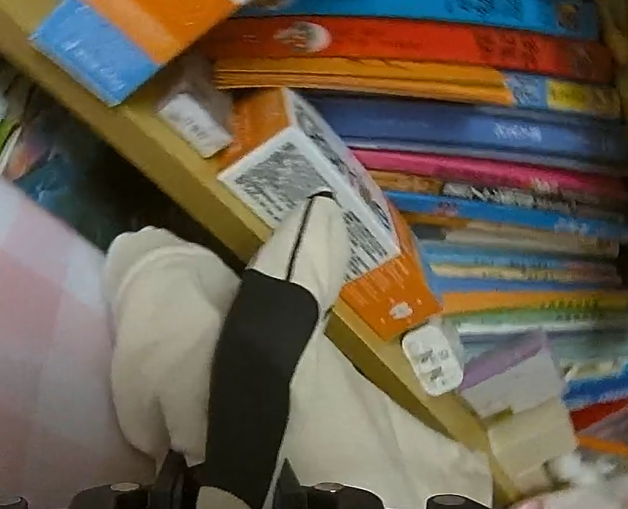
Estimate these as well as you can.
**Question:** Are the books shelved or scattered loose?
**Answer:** The books are shelved together in a row.

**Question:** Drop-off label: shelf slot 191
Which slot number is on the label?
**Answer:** The label gives shelf slot 191.

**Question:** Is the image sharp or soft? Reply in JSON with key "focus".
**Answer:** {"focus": "soft"}

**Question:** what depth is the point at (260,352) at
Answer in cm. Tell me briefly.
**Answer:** Estimated at 13.2 centimetres.

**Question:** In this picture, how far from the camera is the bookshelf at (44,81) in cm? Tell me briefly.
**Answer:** 16.7 centimetres or so.

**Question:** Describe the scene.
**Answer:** A tilted view shows a wooden shelf filled with colourful books, with several small boxes along its front edge. Cream-coloured gripper fingers, one with a black strip, reach towards an orange and white box. A pale pink and white checked surface is on the left.

